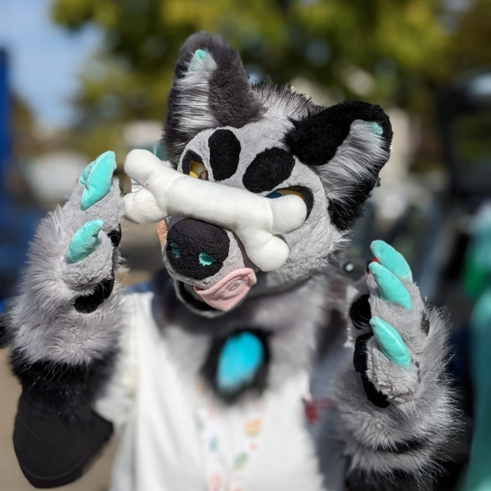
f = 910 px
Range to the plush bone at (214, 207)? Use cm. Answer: 116.4 centimetres
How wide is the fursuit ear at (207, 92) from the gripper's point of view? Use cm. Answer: 13.4 centimetres
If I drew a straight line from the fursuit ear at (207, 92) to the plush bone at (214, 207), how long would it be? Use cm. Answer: 20.1 centimetres
